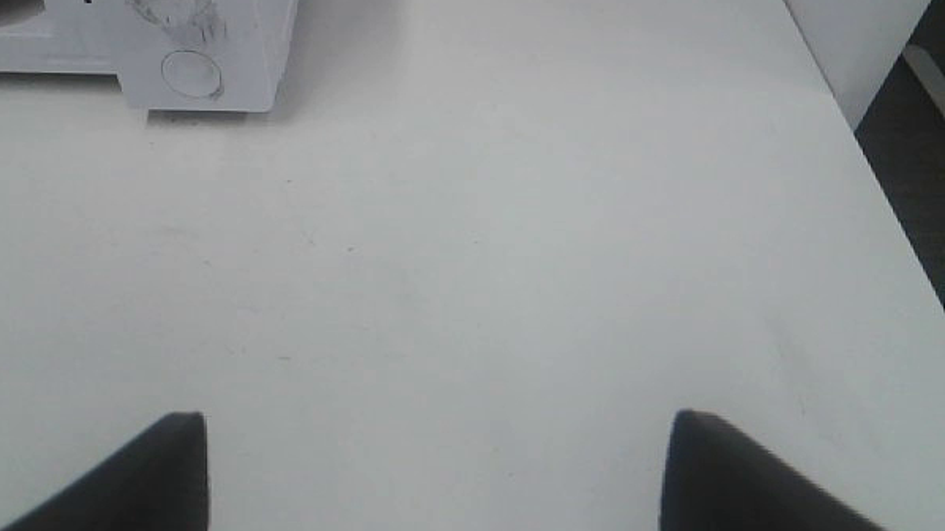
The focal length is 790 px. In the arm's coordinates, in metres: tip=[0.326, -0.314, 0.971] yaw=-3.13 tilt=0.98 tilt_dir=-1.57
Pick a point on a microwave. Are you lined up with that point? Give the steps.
Microwave: at (174, 5)
Where the gripper would land, going straight down: below the image
Offset right in the image ≈ -0.135 m
Offset up in the image ≈ 0.322 m
Image right, in the arm's axes = (cos(yaw), sin(yaw)) = (cos(-3.13), sin(-3.13)) = (-1.000, -0.012)
Image up, in the arm's axes = (-sin(yaw), cos(yaw)) = (0.012, -1.000)
Move = offset right × image right + offset up × image up = -0.135 × (-1.000, -0.012) + 0.322 × (0.012, -1.000) = (0.139, -0.320) m
Goal = tip + move = (0.326, -0.314) + (0.139, -0.320) = (0.465, -0.634) m
Length of the move = √(0.139² + (-0.320)²) = 0.349 m
Lined up (within 0.02 m)? 0.349 ≥ 0.02, so no
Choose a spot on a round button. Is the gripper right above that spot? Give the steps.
Round button: at (192, 73)
Where the gripper would land, going straight down: below the image
Offset right in the image ≈ -0.141 m
Offset up in the image ≈ 0.334 m
Image right, in the arm's axes = (cos(yaw), sin(yaw)) = (cos(-3.13), sin(-3.13)) = (-1.000, -0.012)
Image up, in the arm's axes = (-sin(yaw), cos(yaw)) = (0.012, -1.000)
Move = offset right × image right + offset up × image up = -0.141 × (-1.000, -0.012) + 0.334 × (0.012, -1.000) = (0.145, -0.332) m
Goal = tip + move = (0.326, -0.314) + (0.145, -0.332) = (0.471, -0.646) m
Length of the move = √(0.145² + (-0.332)²) = 0.362 m
Lined up (within 0.02 m)? 0.362 ≥ 0.02, so no
